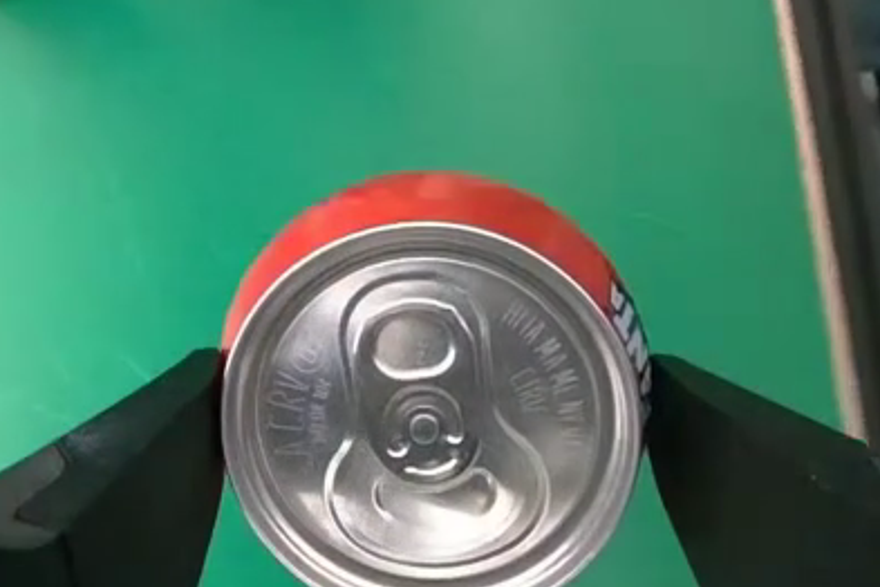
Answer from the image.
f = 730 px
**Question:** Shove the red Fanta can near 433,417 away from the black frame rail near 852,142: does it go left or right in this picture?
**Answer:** Left

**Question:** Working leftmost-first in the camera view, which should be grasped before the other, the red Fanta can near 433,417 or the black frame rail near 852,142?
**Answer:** The red Fanta can

